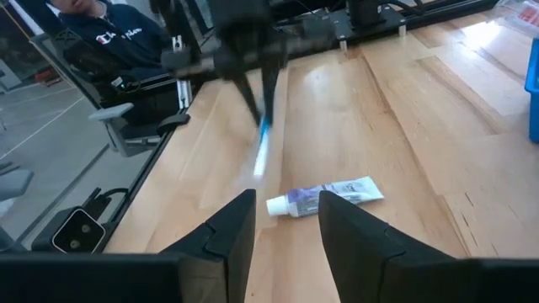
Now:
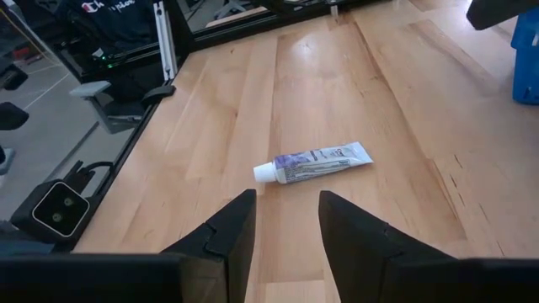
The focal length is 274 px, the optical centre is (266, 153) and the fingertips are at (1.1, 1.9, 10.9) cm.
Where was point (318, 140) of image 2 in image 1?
[329, 174]
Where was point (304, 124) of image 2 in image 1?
[315, 157]
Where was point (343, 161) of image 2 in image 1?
[354, 196]
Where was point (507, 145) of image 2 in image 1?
[519, 184]
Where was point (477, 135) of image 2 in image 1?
[488, 173]
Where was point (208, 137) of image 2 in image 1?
[221, 167]
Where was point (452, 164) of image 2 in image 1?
[463, 202]
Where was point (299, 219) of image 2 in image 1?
[310, 251]
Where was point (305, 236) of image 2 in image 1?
[317, 271]
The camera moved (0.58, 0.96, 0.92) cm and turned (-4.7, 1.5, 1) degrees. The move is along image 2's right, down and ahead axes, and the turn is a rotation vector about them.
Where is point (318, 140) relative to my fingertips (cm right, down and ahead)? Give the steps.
Match in image 1: (329, 174)
Lens distortion: small
With the camera's turn undone = (329, 174) rotated by (4.7, -1.5, -1) degrees = (321, 150)
Disparity in y = 150 − 140 = 10 px
Pixels from centre = 150 − 153 = -3 px
Depth = (focal length × move down − pixels from centre × move ahead) / disparity = (274 × 0.96 − (-3) × 0.92) / 10 = (263.04 − (-2.76)) / 10 = 265.8 / 10 = 26.6 cm
Right of the camera = (x − centre x) × depth / focal length = (318 − 266) × 26.6 / 274 = 5.0 cm
Down from the camera = (y − centre y) × depth / focal length = (140 − 153) × 26.6 / 274 = -1.3 cm
Offset = (right, down, depth) − fingertips = (5.0, -1.3, 26.6) − (1.1, 1.9, 10.9) = (3.9, -3.2, 15.7) cm
Would the fingertips close on that exact spot? no
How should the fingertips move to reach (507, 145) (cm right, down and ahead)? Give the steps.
Match in image 1: (519, 184)
Lens distortion: small
With the camera's turn undone = (519, 184) rotated by (4.7, -1.5, -1) degrees = (505, 157)
Disparity in y = 157 − 145 = 12 px
Pixels from centre = 157 − 153 = 4 px
Depth = (focal length × move down − pixels from centre × move ahead) / disparity = (274 × 0.96 − 4 × 0.92) / 12 = (263.04 − 3.68) / 12 = 259.36 / 12 = 21.6 cm
Right of the camera ≈ 19.2 cm
Down from the camera ≈ -0.6 cm
Offset = (right, down, depth) − fingertips = (19.2, -0.6, 21.6) − (1.1, 1.9, 10.9) = (18.1, -2.5, 10.7) cm
Would the fingertips close on that exact spot? no
